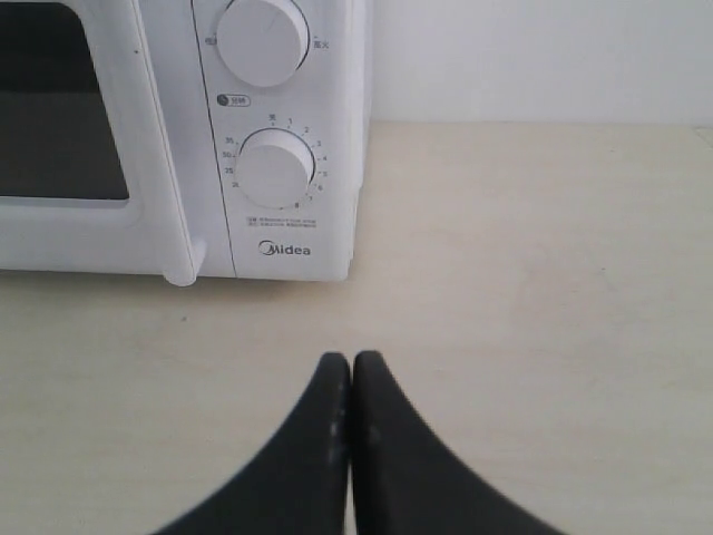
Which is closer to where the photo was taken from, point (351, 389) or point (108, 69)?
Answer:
point (351, 389)
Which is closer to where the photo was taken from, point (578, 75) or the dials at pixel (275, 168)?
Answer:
dials at pixel (275, 168)
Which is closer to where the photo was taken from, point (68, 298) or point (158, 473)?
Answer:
point (158, 473)
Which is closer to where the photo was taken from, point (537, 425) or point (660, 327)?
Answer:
point (537, 425)
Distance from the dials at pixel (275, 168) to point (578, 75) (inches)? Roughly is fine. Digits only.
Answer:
18
